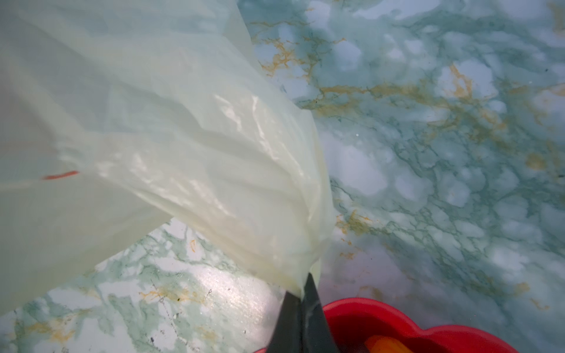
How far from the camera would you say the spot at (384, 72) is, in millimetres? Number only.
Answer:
199
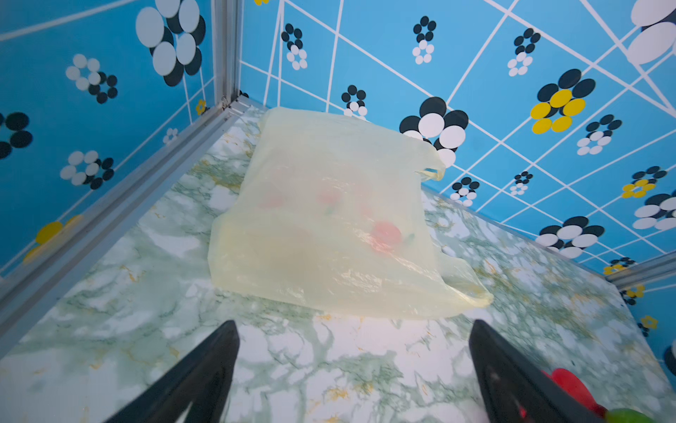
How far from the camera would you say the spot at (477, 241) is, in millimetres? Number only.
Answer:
564
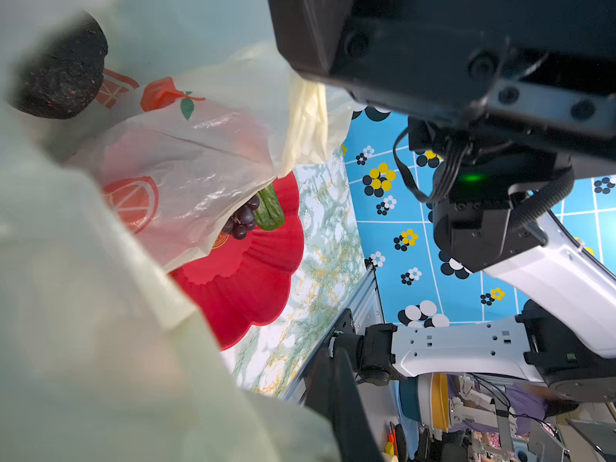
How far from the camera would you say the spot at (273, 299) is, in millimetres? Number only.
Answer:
348
